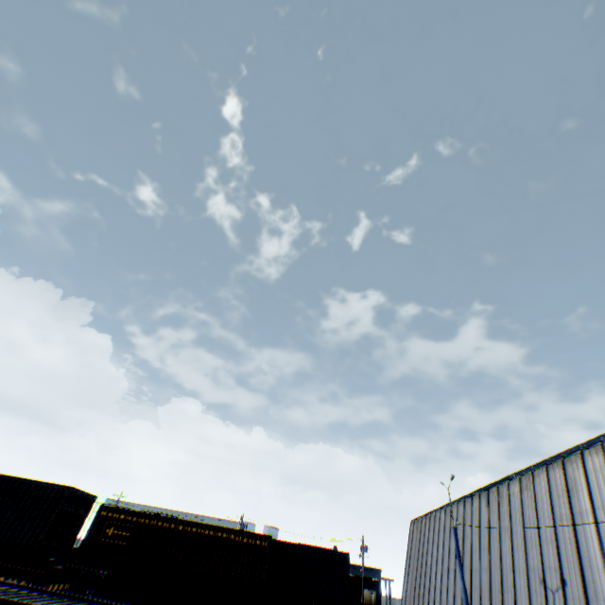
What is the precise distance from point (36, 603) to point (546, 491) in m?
23.6

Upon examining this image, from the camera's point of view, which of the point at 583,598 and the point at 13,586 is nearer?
the point at 13,586

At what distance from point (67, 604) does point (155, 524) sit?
48.6 ft

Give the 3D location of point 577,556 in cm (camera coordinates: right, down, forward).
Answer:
(1330, 1229, 1465)

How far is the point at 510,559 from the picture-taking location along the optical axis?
19000 millimetres

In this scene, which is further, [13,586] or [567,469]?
[567,469]

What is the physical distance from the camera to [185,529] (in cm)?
2042

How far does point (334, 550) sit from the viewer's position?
865 inches

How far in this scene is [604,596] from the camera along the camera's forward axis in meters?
12.9

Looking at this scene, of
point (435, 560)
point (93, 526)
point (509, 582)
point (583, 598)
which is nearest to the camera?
point (583, 598)

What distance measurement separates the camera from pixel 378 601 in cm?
5212

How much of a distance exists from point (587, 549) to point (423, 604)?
74.0 ft

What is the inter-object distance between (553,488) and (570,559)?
3.40 meters

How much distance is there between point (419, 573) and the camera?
31938mm

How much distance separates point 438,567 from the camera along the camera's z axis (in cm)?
2825

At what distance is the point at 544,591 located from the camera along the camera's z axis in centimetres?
1591

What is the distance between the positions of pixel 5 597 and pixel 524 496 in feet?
83.8

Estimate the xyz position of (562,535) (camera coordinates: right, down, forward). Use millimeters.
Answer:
(13708, 12265, 15922)

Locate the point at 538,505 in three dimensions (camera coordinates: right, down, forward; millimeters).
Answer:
(14254, 12254, 18281)

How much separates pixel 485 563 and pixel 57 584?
25870 mm

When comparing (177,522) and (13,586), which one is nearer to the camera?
(13,586)

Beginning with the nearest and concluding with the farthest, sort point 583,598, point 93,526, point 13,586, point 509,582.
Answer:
point 13,586
point 583,598
point 509,582
point 93,526

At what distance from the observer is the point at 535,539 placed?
17.7 metres
